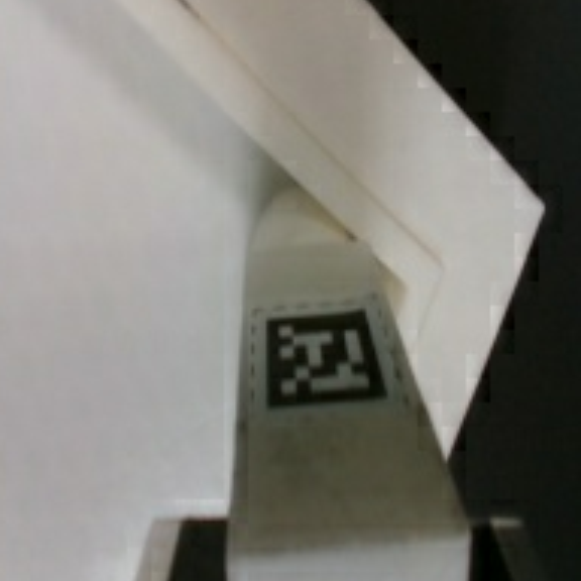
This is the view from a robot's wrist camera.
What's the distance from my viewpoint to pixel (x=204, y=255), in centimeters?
14.4 centimeters
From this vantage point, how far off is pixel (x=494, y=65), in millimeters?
145 millimeters
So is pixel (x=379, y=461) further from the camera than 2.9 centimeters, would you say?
yes
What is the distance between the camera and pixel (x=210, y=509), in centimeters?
16.2 centimeters
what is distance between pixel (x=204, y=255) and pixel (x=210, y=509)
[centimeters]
5.1 centimeters
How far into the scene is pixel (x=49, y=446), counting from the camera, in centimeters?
15.0 centimeters
